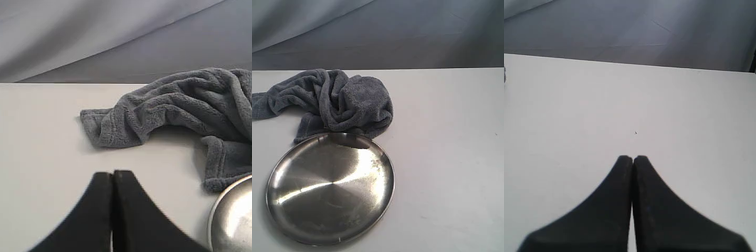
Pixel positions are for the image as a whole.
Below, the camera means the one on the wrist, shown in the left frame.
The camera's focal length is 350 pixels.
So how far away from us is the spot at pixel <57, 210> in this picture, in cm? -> 39.1 cm, roughly.
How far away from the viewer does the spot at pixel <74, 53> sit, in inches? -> The spot at pixel <74, 53> sits about 43.7 in away.
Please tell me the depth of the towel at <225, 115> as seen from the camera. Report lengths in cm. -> About 48.0 cm from the camera.
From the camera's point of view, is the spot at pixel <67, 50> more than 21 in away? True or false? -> true
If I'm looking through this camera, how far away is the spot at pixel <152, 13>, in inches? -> Roughly 42.0 in.
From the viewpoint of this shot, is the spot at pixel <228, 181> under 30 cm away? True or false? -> false
